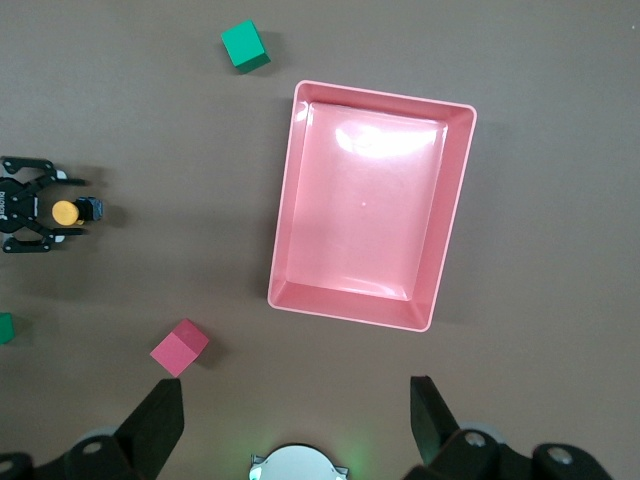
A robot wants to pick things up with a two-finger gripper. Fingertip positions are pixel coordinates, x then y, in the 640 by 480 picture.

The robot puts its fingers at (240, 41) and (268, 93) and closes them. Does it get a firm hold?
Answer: No

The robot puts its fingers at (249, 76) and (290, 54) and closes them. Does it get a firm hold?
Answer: No

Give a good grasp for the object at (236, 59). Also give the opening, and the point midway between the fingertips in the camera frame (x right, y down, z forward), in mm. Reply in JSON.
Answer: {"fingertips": [[227, 60], [269, 38]], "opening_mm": 71, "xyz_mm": [-110, -288, 576]}

